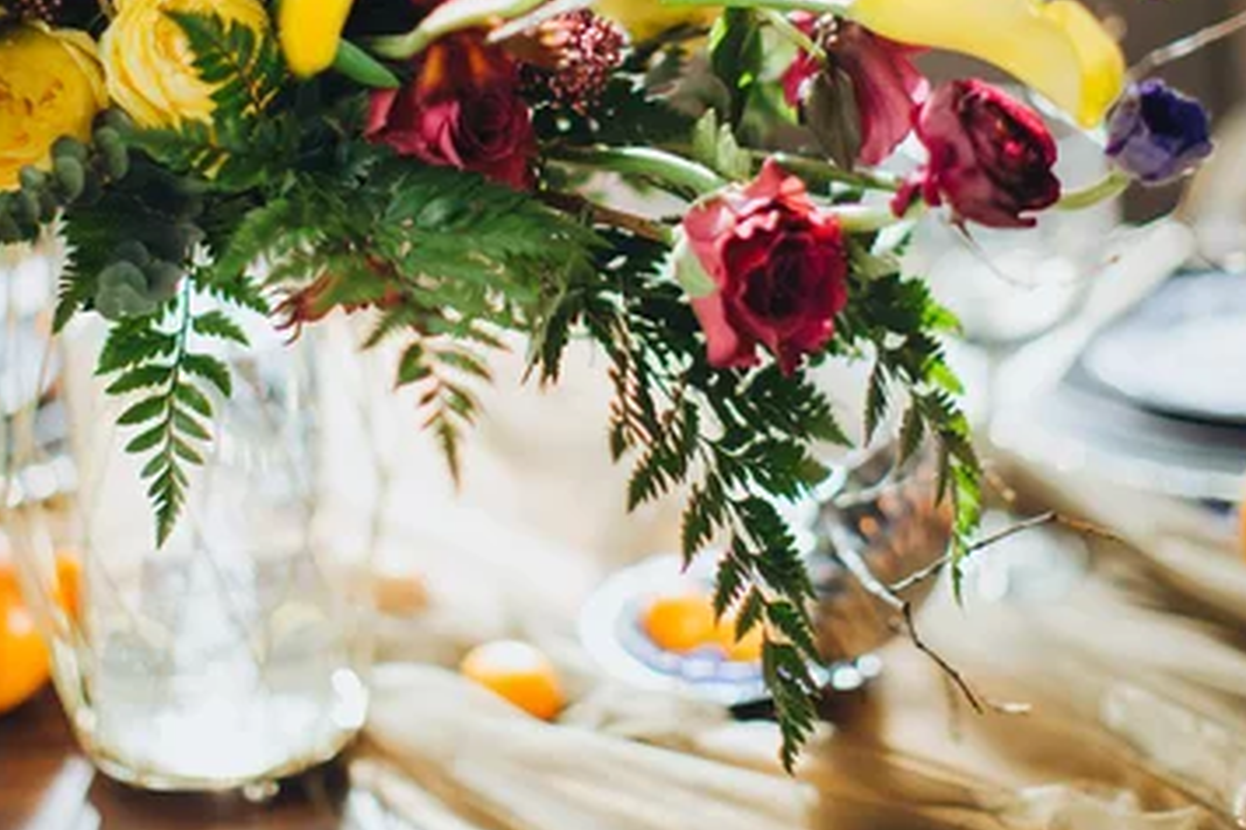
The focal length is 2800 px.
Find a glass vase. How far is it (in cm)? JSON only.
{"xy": [215, 583], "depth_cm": 106.4}
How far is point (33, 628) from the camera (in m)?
1.088
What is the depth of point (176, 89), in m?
0.853
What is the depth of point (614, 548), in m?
1.238
